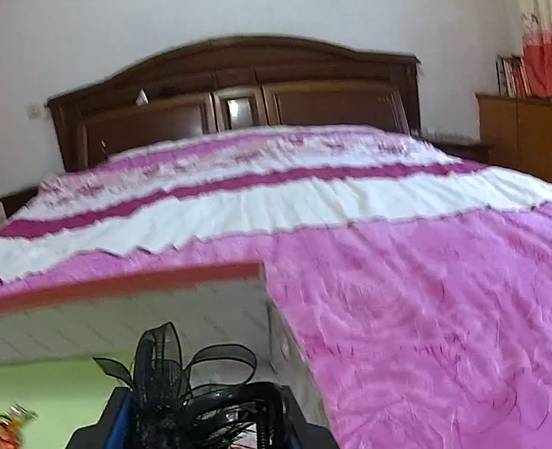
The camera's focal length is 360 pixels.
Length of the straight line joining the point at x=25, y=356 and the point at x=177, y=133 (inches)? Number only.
65.3

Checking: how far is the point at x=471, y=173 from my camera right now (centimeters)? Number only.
85.9

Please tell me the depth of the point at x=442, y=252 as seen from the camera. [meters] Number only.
0.388

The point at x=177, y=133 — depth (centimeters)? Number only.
174.1

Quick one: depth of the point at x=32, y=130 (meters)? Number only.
1.726

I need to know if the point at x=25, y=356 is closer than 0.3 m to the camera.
Yes.

